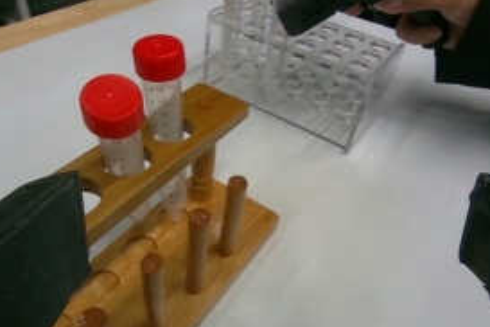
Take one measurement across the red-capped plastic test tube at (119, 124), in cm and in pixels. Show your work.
Physical size ≈ 1.8 cm
Endpoints: (87, 125), (141, 124)
Size in the image = √((141 − 87)² + (125 − 124)²) = 54 px
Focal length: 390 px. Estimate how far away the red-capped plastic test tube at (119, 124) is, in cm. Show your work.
Depth = focal length × physical size ÷ size in the image = 390 × 1.8 ÷ 54 = 13.0 cm
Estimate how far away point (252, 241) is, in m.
0.23
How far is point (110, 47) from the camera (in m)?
0.42
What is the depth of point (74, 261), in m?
0.08
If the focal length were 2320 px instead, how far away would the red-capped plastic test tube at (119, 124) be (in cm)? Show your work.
Depth = focal length × physical size ÷ size in the image = 2320 × 1.8 ÷ 54 = 77.3 cm
